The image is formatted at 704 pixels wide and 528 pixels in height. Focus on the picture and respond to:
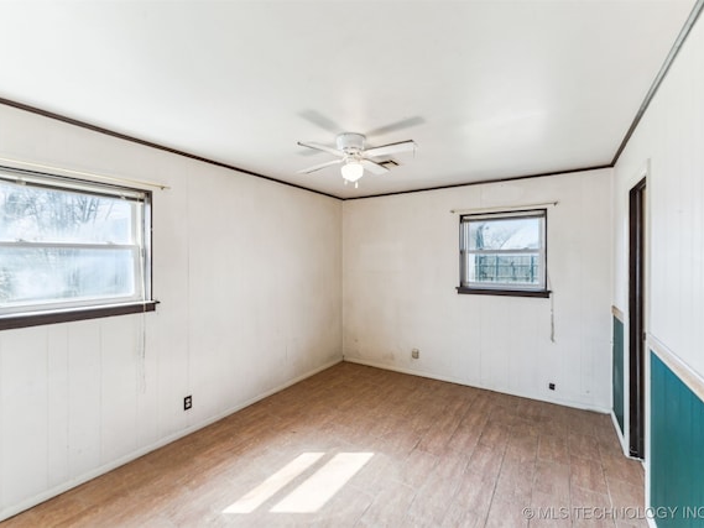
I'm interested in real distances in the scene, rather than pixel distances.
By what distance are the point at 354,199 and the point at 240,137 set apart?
8.38 feet

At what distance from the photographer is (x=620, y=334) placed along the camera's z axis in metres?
2.91

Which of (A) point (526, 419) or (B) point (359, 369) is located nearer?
(A) point (526, 419)

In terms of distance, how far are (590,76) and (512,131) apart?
759mm

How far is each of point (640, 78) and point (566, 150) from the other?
1.22m

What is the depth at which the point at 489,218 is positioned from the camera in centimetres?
403

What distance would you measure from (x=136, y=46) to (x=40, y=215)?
56.5 inches

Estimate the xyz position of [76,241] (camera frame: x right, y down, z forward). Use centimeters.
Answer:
(-194, -16, 239)

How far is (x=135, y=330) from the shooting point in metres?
2.65

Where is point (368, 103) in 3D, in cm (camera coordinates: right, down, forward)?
(10, -97, 205)

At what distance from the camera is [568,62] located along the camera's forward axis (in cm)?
164

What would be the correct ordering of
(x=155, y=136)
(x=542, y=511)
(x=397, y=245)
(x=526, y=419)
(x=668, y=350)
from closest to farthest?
(x=668, y=350)
(x=542, y=511)
(x=155, y=136)
(x=526, y=419)
(x=397, y=245)

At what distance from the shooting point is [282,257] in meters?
4.10

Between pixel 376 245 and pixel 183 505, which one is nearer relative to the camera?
pixel 183 505

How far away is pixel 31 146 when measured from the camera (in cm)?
214

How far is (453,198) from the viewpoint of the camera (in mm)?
4225

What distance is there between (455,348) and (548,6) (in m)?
3.61

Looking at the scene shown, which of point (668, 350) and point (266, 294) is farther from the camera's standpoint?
point (266, 294)

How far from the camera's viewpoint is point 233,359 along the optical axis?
3463 millimetres

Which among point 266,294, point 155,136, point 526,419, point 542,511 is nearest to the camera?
point 542,511

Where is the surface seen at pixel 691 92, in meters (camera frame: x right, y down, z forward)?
(1.38, -0.70, 1.39)

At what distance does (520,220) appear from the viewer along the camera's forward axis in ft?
12.7

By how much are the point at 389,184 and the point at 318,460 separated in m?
3.04
